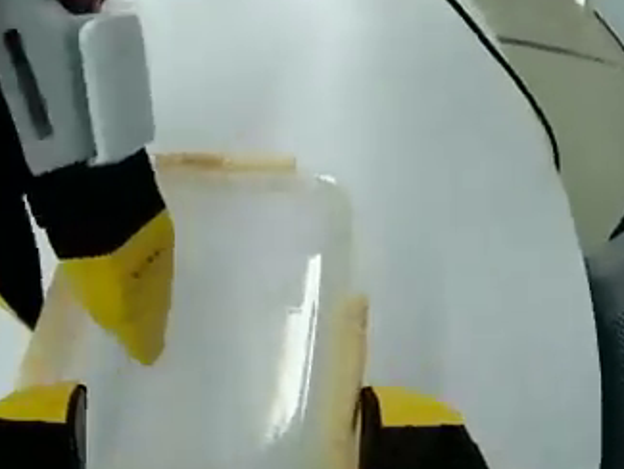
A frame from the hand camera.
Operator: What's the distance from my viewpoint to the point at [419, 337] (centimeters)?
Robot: Looks like 20.0 cm.
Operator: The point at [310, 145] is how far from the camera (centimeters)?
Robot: Roughly 26.5 cm from the viewpoint.
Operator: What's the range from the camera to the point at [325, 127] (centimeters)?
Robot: Approximately 27.4 cm.
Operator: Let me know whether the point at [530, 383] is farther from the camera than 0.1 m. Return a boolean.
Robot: True
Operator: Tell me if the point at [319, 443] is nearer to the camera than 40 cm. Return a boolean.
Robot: True
